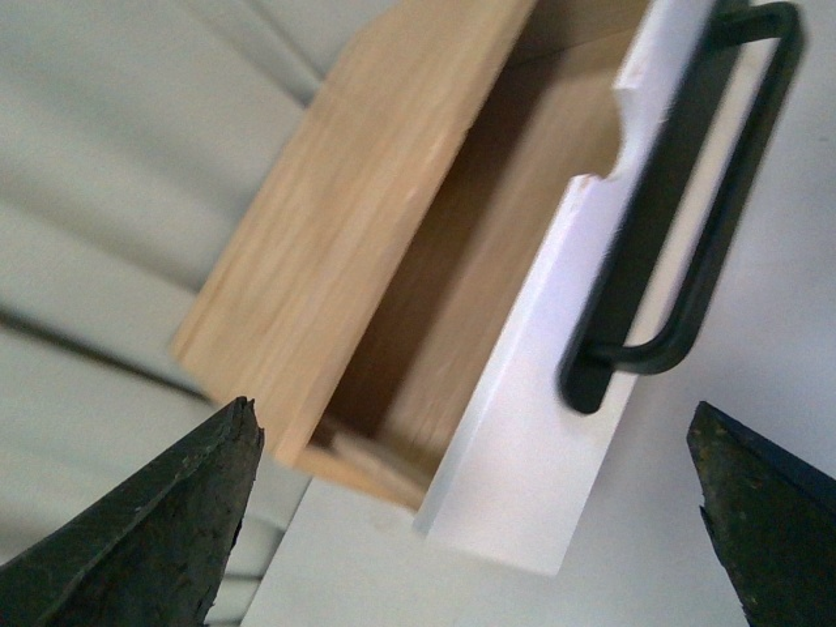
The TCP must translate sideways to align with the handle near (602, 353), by 0.06 metres right.
